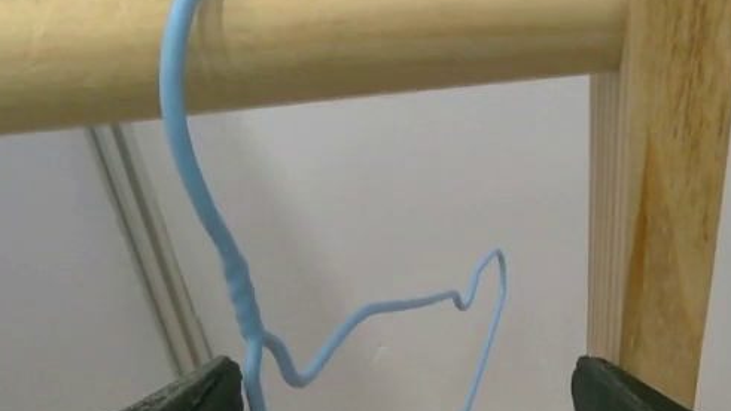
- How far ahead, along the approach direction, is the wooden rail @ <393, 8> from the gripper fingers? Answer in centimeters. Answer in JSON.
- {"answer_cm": 2.3}
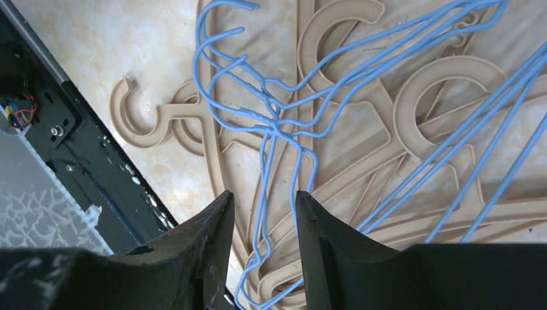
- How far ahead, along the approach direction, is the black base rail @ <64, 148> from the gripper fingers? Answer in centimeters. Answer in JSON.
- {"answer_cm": 15.9}
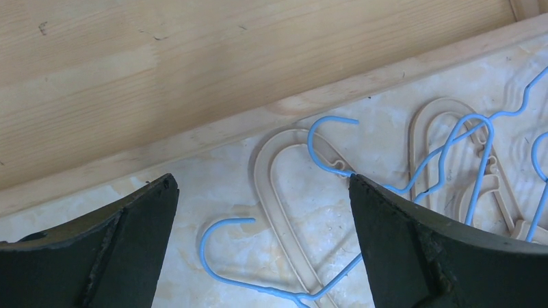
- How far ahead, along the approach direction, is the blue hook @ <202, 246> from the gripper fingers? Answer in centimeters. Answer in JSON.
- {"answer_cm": 1.3}
